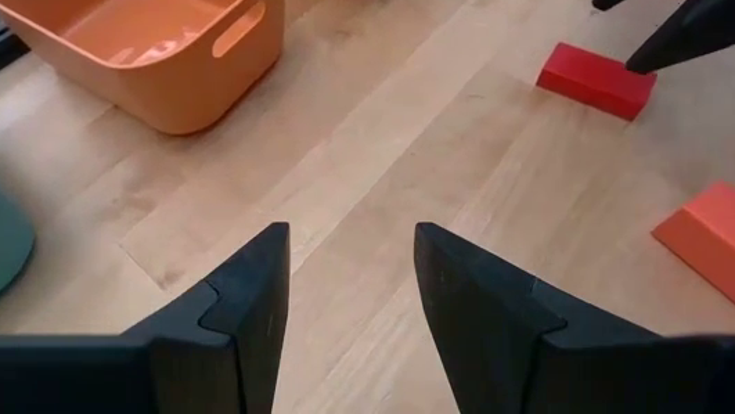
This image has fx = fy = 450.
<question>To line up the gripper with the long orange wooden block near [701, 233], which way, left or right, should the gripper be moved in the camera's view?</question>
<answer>right</answer>
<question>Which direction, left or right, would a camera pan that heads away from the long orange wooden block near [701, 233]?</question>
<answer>left</answer>
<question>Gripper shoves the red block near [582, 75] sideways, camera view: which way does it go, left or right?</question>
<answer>right</answer>
